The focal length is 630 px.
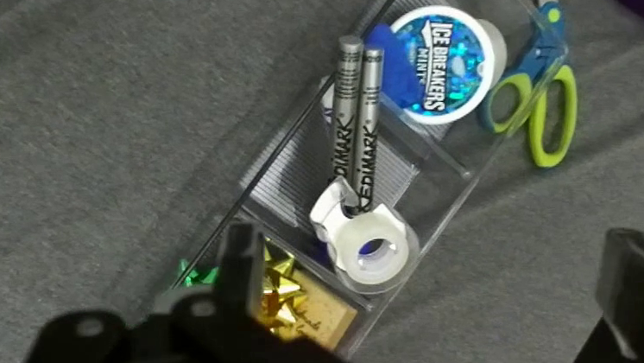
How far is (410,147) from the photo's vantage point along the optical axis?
1.558ft

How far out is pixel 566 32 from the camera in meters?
0.51

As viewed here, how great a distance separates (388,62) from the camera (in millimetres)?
419

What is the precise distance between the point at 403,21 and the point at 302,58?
7.3 centimetres

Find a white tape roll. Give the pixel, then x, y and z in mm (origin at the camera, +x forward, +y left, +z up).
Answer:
(373, 249), at (436, -35, -47)

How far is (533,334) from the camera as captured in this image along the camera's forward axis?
1.851 feet

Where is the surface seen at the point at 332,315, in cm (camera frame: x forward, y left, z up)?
(45.6, -0.8, -9.7)

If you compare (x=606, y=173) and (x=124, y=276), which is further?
(x=606, y=173)

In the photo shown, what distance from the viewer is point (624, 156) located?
1.837ft

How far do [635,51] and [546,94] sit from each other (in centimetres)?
9.7

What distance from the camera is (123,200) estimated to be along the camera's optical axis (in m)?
0.41

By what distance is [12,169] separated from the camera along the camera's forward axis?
38.1 cm

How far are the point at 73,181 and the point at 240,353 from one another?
0.33 metres

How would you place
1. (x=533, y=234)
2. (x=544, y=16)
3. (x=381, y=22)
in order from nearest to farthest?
(x=381, y=22), (x=544, y=16), (x=533, y=234)

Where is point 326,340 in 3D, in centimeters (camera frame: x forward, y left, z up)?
(45.7, -0.3, -11.5)

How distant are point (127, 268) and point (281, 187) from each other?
11.7 cm

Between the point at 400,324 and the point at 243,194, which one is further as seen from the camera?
the point at 400,324

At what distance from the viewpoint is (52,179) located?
1.279 ft

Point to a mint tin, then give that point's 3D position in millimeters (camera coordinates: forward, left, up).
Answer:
(446,67), at (437, -86, 78)
